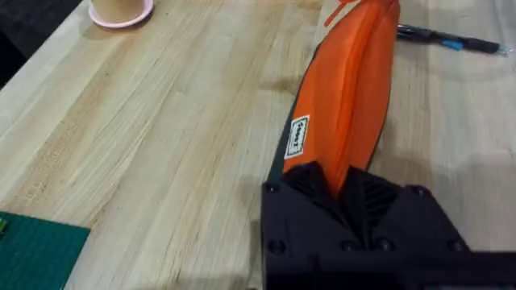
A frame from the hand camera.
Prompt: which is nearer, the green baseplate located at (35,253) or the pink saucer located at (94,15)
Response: green baseplate

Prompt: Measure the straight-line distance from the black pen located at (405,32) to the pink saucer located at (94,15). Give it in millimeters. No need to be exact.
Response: 381

